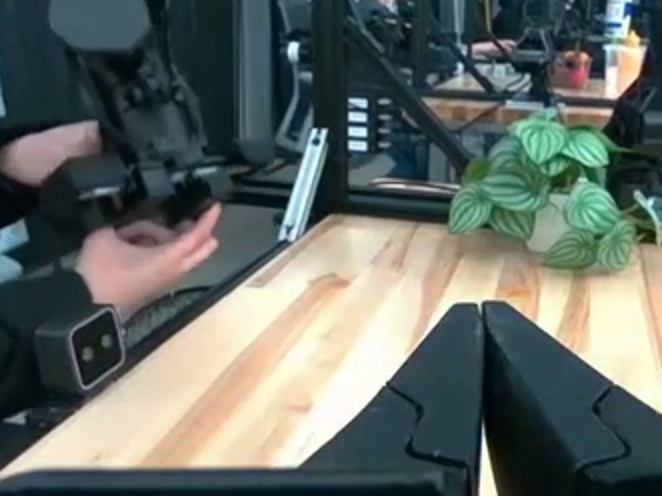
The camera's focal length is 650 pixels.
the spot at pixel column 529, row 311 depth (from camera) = 56 cm
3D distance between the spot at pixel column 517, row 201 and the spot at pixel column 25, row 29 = 261 cm
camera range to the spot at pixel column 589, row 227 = 61 cm
